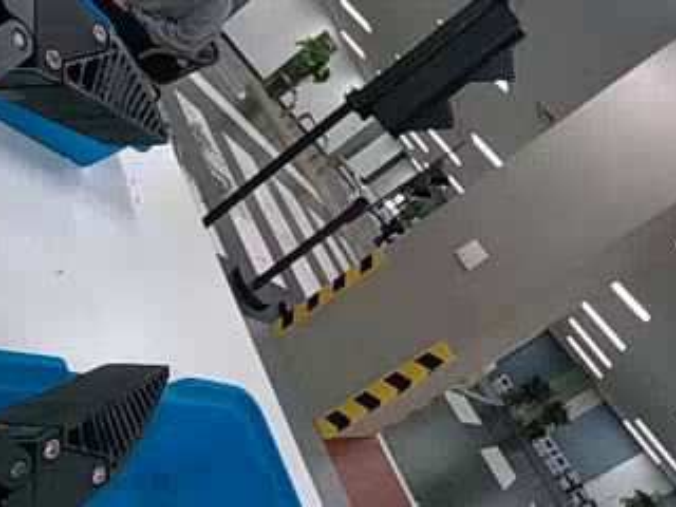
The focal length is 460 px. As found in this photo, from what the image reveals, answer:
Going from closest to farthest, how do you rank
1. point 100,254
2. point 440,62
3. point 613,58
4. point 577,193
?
point 100,254 → point 440,62 → point 577,193 → point 613,58

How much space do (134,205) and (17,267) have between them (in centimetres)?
22.1

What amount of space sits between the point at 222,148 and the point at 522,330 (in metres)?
3.21

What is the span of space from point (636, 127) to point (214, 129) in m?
3.66

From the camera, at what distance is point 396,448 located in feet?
10.82

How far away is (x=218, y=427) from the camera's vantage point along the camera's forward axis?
0.33 metres

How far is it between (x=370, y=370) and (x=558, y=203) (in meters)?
1.24

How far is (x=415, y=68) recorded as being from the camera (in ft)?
6.59

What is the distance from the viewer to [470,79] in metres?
2.02

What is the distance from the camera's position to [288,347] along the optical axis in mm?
2619

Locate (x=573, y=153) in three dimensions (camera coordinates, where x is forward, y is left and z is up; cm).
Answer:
(229.9, -117.2, 50.1)

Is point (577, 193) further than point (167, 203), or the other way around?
point (577, 193)

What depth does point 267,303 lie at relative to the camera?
9.280 feet

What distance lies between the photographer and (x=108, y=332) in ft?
1.22

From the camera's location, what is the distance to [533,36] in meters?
3.72

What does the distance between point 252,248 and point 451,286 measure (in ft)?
5.18

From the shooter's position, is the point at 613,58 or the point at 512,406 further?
the point at 512,406

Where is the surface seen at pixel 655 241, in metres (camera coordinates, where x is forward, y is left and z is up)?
(2.387, -1.640, 0.060)

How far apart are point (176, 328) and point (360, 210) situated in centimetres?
230.9

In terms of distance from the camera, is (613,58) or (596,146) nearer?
(596,146)

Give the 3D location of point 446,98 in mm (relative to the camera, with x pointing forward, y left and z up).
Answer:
(2041, -481, 690)

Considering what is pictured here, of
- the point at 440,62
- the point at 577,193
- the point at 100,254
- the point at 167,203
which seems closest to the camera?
the point at 100,254

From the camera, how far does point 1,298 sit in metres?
0.30
